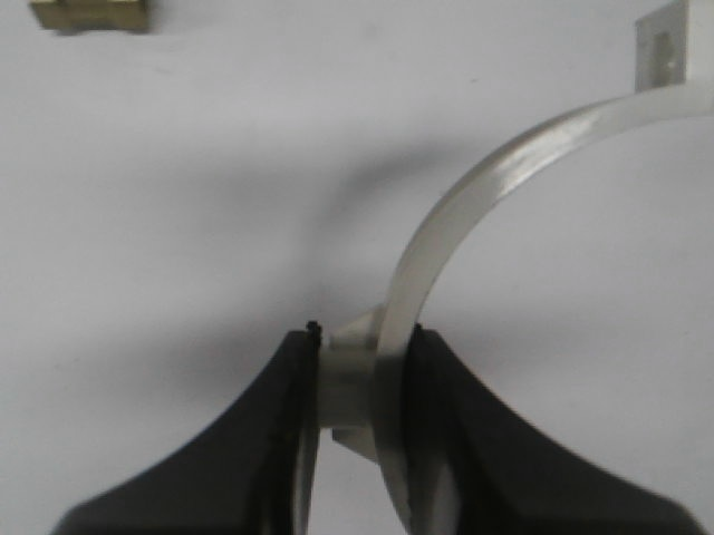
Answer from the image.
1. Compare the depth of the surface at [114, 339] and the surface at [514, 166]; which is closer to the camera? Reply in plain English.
Pretty sure it's the surface at [514, 166].
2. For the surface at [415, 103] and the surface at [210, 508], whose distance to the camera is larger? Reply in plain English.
The surface at [415, 103] is the farther one.
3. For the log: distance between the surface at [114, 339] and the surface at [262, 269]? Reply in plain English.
Just about 6.0 centimetres.
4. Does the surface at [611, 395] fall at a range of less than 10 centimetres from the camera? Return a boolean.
False
